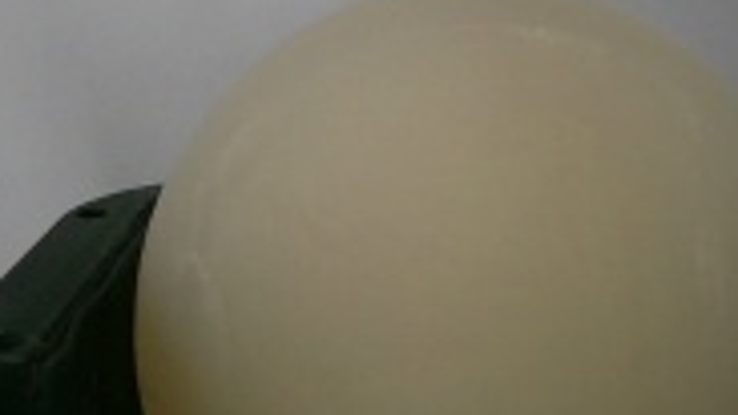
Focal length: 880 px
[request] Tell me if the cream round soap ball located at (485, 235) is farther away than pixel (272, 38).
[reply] no
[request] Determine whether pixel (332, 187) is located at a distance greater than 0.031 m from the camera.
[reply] yes
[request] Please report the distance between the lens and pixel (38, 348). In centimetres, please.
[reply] About 6.6 cm.
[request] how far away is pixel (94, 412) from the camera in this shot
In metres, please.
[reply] Roughly 0.074 m.
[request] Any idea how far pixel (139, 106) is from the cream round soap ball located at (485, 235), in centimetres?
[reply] It's about 6.0 cm.
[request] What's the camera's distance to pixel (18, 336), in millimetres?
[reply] It's about 68 mm away.
